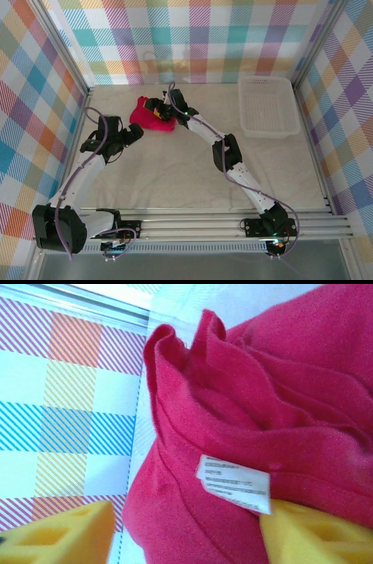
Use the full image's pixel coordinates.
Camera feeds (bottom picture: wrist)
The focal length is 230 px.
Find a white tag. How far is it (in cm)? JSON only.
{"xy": [234, 484], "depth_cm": 8.1}
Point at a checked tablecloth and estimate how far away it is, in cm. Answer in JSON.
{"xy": [70, 401], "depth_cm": 44.2}
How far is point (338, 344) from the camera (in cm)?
7.3
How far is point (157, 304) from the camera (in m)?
0.367
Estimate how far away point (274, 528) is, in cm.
7.6
